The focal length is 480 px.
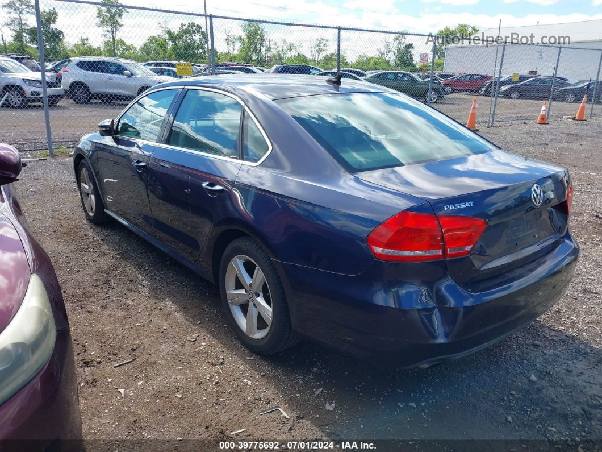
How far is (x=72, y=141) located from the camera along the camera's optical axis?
10063 mm

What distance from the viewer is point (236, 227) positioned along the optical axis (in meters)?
2.80

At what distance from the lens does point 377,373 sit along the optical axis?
2.78 metres

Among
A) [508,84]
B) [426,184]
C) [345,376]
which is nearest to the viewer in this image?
[426,184]

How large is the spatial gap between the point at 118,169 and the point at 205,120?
1295 millimetres

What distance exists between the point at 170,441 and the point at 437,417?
4.36 feet

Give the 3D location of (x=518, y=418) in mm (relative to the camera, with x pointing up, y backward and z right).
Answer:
(-973, -2422, 1104)

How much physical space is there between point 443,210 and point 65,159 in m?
8.12

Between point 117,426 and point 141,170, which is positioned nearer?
point 117,426

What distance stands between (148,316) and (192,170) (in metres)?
1.08

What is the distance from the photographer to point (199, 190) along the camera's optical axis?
3.09 meters

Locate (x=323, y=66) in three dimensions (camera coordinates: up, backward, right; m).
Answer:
(4.18, -12.56, 0.59)

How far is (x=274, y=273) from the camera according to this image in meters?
2.59

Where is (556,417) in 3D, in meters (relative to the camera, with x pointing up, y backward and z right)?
(-0.97, -2.43, 1.30)

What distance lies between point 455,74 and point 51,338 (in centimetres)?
3686

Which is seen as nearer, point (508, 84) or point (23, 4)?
point (23, 4)

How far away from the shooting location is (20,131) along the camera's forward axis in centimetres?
1196

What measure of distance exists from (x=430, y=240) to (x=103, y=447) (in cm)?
180

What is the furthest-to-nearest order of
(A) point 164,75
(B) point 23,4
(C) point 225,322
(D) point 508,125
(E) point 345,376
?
1. (A) point 164,75
2. (D) point 508,125
3. (B) point 23,4
4. (C) point 225,322
5. (E) point 345,376

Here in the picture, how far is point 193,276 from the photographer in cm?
400

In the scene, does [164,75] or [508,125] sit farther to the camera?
[164,75]

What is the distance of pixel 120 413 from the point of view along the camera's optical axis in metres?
2.46

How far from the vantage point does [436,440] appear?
2277 mm
